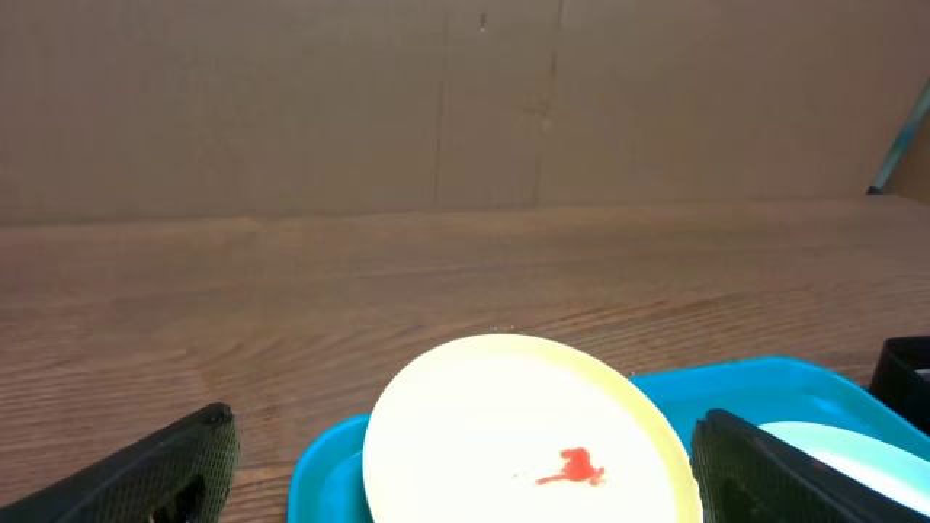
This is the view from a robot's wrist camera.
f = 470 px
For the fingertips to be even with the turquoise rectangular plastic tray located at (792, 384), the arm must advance 0.225 m.
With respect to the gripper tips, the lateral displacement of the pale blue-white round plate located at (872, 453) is 0.262 m right.
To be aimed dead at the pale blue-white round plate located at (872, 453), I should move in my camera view down.
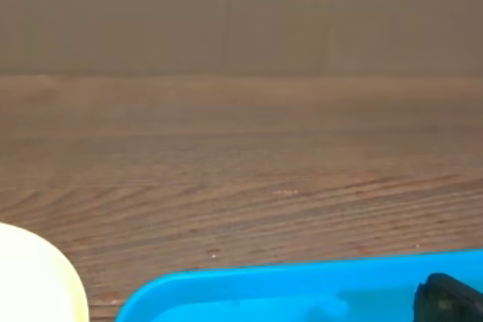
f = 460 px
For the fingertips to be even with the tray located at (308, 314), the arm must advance 0.141 m.
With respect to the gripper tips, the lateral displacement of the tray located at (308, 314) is 0.072 m right.
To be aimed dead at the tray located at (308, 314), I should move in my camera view down.
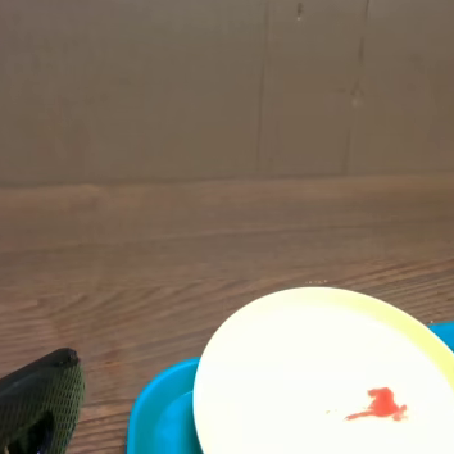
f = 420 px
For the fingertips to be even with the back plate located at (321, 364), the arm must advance 0.158 m.
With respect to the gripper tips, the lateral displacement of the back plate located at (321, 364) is 0.027 m right.
